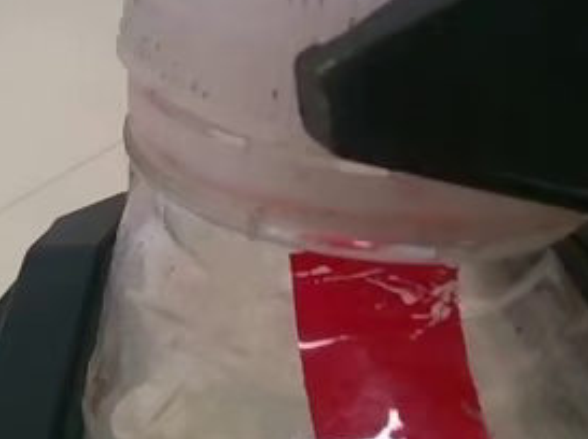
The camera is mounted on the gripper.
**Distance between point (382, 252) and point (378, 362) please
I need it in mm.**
about 8 mm

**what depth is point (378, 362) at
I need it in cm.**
about 6.3 cm

